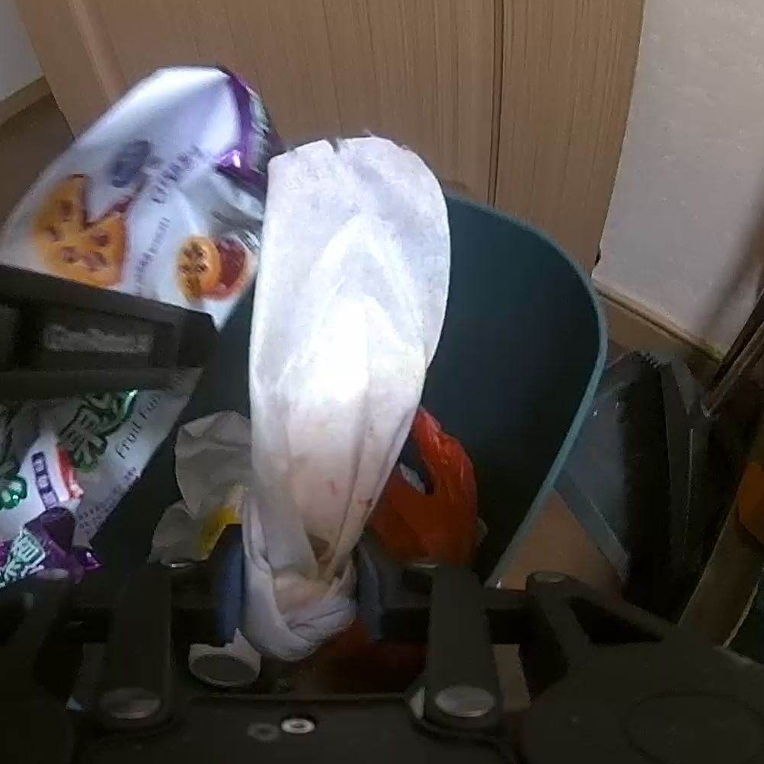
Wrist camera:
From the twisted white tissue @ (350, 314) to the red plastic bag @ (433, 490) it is 17.5 cm.
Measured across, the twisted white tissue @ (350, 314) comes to 3.7 cm.
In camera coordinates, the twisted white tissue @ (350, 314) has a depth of 12.3 cm.
